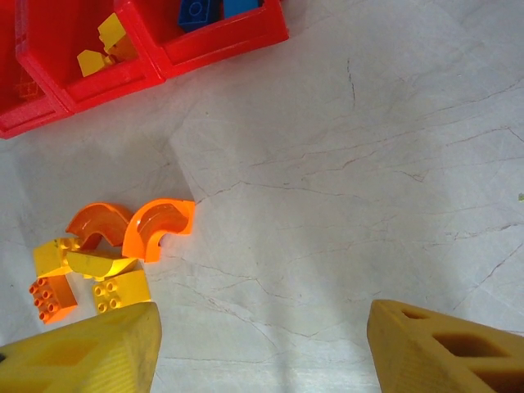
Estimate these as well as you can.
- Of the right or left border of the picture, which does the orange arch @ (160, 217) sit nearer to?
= left
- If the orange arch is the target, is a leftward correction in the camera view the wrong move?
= no
